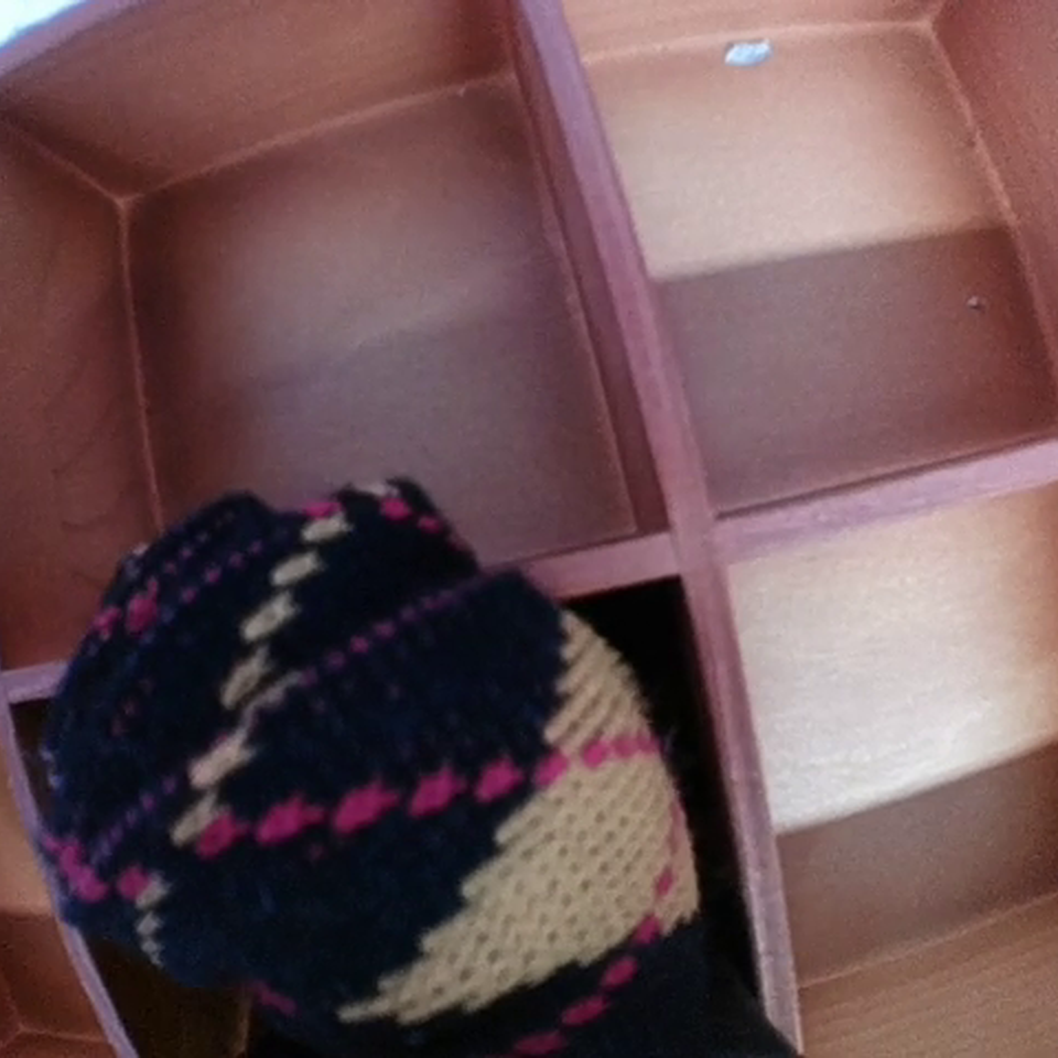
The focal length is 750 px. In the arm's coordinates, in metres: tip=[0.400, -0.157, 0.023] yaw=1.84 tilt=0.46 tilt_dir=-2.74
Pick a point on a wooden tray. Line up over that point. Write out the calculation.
Wooden tray: at (818, 353)
Spot straight below the gripper: (531, 836)
Error right in the picture ≈ 0.047 m
Error up in the picture ≈ 0.079 m
Picture right, in the arm's axes = (cos(yaw), sin(yaw)) = (cos(1.84), sin(1.84)) = (-0.266, 0.964)
Picture up, in the arm's axes = (-sin(yaw), cos(yaw)) = (-0.964, -0.266)
Move = error right × picture right + error up × picture up = 0.047 × (-0.266, 0.964) + 0.079 × (-0.964, -0.266) = (-0.089, 0.024) m
Goal = tip + move = (0.400, -0.157) + (-0.089, 0.024) = (0.311, -0.133) m
Distance to move = √((-0.089)² + 0.024²) = 0.092 m
Lined up already (within 0.02 m)? 0.092 ≥ 0.02, so no
